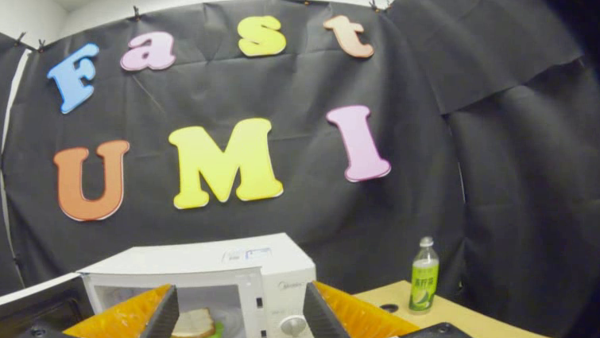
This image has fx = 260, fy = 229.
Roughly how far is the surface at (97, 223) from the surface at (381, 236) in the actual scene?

94.6 cm.

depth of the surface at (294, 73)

89.9 cm.

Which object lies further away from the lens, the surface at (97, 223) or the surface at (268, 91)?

The surface at (268, 91).

